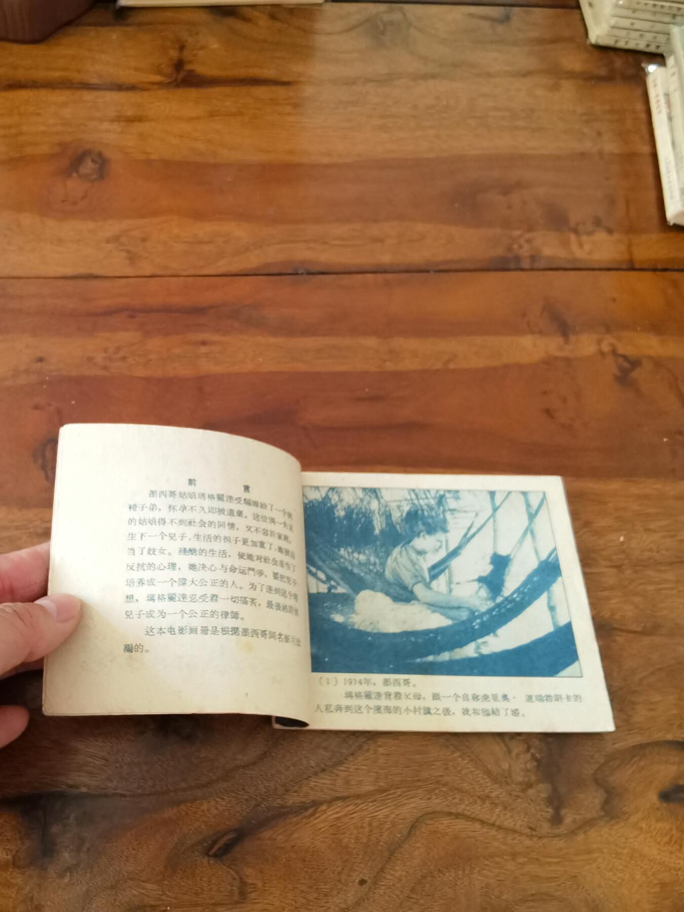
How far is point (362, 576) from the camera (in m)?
0.248
